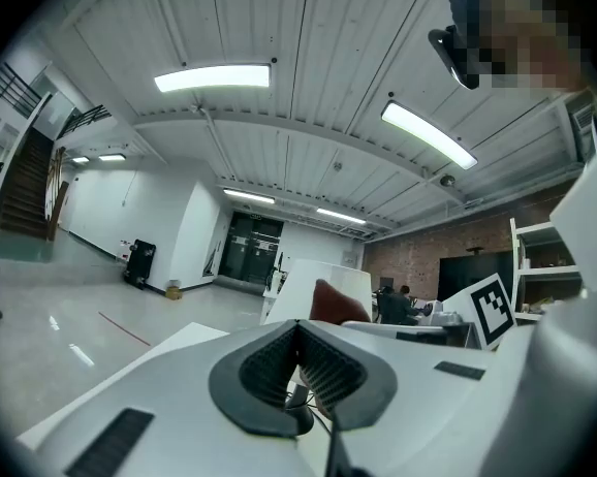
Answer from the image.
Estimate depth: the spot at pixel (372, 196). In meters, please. Depth: 3.13 m.
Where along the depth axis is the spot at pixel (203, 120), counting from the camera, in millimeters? Roughly 1621 mm.
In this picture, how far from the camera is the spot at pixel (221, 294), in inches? 142 in or so.
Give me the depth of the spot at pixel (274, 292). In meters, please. 1.77 m.
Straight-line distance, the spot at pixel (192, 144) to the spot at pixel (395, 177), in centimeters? Straight line: 370 cm.
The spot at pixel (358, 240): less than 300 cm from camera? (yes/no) No.
